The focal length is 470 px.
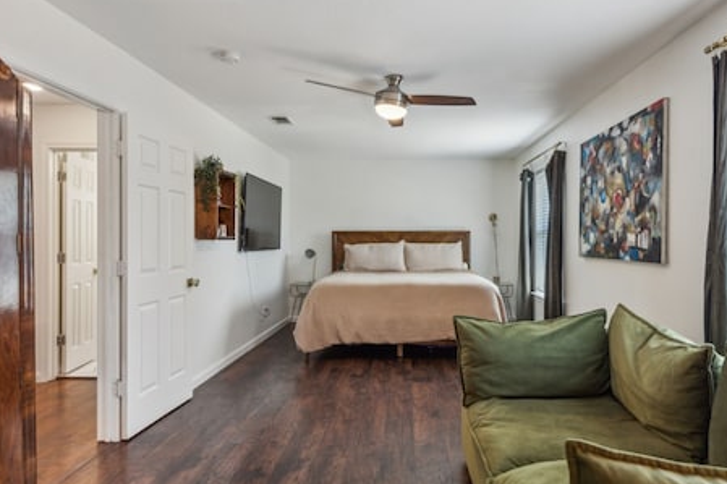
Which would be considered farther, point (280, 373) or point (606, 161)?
point (280, 373)

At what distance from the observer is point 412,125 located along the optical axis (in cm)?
467

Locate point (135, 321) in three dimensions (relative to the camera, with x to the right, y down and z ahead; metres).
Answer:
(-1.40, 0.50, 3.02)

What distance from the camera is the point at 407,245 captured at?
6419 millimetres

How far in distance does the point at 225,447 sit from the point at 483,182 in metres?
5.13

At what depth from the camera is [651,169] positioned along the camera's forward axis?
272cm

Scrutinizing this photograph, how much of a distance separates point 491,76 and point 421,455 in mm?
2534

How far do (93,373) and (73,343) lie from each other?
308 millimetres

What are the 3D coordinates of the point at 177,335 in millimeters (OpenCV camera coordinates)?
(-1322, 678, 3459)

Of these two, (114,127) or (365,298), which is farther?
(365,298)

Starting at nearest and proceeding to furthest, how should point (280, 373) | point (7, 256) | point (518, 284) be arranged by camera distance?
point (7, 256) < point (280, 373) < point (518, 284)

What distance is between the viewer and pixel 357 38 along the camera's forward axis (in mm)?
2670

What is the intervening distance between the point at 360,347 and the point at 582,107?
3233 millimetres

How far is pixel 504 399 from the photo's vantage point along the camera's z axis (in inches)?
81.3

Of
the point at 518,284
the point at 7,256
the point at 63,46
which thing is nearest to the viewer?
the point at 7,256

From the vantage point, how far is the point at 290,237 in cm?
685

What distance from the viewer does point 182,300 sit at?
3.53m

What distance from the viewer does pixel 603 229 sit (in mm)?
3380

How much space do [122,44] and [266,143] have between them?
111 inches

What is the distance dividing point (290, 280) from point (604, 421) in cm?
543

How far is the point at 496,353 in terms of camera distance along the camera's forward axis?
83.6 inches

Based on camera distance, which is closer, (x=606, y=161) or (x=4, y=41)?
(x=4, y=41)

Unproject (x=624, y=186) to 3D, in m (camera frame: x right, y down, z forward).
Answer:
(1.80, -0.38, 3.06)
